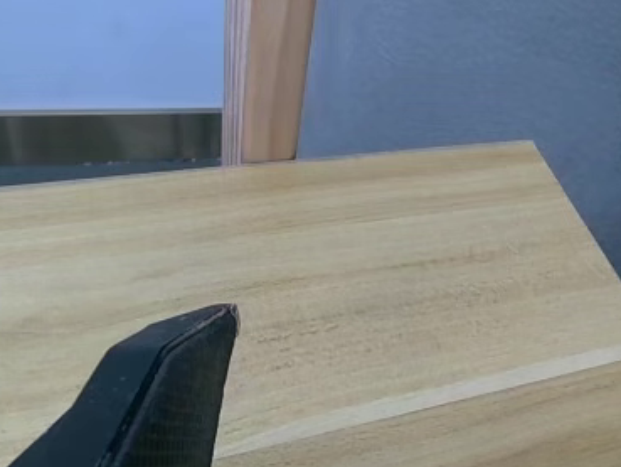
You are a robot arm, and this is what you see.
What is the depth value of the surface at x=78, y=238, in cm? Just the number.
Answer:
21.4
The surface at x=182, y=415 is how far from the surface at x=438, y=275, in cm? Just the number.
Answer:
14.4
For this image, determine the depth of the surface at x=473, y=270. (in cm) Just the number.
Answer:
21.5
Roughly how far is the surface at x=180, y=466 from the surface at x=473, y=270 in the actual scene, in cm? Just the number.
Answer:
15.1
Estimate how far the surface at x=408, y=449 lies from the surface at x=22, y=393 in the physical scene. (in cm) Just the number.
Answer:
10.0
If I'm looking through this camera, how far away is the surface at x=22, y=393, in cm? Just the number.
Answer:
17.7
